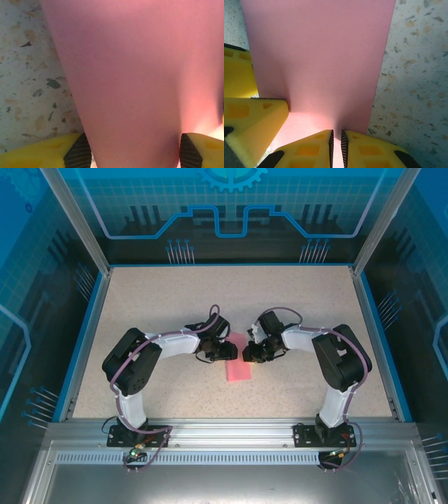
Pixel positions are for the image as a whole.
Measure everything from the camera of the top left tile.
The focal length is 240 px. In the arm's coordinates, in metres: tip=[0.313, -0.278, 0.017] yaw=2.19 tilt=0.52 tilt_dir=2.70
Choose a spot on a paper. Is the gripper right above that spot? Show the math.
Paper: pixel (141, 32)
Going straight down, the gripper lands at: (129, 140)
Error right in the picture ≈ 0.005 m
Error up in the picture ≈ 0.043 m
Picture right, in the arm's axes = (cos(yaw), sin(yaw)) = (cos(2.19), sin(2.19)) = (-0.580, 0.814)
Picture up, in the arm's axes = (-sin(yaw), cos(yaw)) = (-0.814, -0.580)
Move = error right × picture right + error up × picture up = 0.005 × (-0.580, 0.814) + 0.043 × (-0.814, -0.580) = (-0.038, -0.021) m
New position = tip + move = (0.313, -0.278) + (-0.038, -0.021) = (0.275, -0.299) m
Length of the move = √((-0.038)² + (-0.021)²) = 0.043 m
Lined up (within 0.02 m)? 0.043 ≥ 0.02, so no
